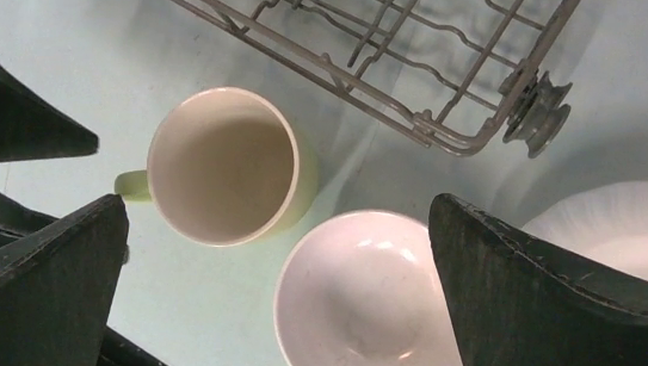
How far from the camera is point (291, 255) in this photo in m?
0.297

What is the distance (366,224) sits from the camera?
305 millimetres

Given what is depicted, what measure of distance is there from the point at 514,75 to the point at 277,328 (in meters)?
0.182

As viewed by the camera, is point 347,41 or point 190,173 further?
point 347,41

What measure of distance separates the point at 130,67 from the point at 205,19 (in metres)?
0.070

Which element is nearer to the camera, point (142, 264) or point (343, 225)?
point (343, 225)

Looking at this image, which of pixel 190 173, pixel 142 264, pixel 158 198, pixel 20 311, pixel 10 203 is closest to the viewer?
pixel 20 311

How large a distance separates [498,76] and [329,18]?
117 mm

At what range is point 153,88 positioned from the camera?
376 mm

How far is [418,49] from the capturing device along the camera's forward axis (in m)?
0.341

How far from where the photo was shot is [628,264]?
30.1 centimetres

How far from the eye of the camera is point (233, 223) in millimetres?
290

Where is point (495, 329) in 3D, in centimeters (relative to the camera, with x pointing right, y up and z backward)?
(3.4, -2.9, -10.8)

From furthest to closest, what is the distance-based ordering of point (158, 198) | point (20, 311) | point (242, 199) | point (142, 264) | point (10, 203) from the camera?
point (142, 264) → point (242, 199) → point (158, 198) → point (10, 203) → point (20, 311)

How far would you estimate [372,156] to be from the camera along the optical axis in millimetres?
345

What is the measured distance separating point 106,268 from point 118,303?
0.875ft

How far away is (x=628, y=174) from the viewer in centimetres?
31.8

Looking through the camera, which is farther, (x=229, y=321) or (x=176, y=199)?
(x=229, y=321)

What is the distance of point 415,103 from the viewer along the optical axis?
13.39 inches

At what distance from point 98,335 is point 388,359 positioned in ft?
0.749

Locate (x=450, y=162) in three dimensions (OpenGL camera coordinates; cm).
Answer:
(8.0, 1.4, -33.7)

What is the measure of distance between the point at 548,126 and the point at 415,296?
0.137 m

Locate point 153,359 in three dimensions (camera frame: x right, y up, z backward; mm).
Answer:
(-123, -126, -367)
